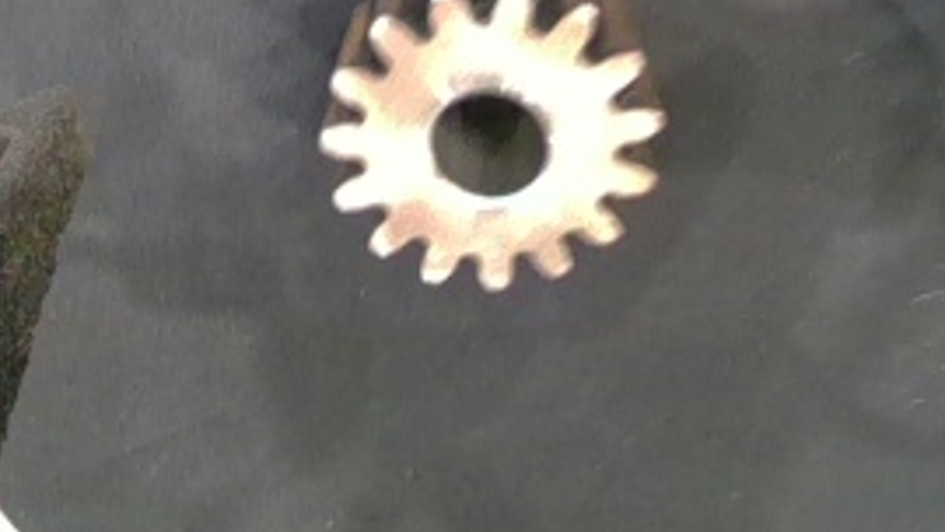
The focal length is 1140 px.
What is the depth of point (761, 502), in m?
0.194
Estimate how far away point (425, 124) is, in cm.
13.8
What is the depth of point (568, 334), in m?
0.181
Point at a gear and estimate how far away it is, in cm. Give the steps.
Pixel: (505, 117)
Edges: (329, 84), (650, 138)
Size in pixels = sqrt((650 - 329)**2 + (138 - 84)**2) = 326 px
Physical size ~ 3.9 cm
Depth = focal length * physical size / size in pixels = 1140 * 3.9 / 326 = 13.6 cm
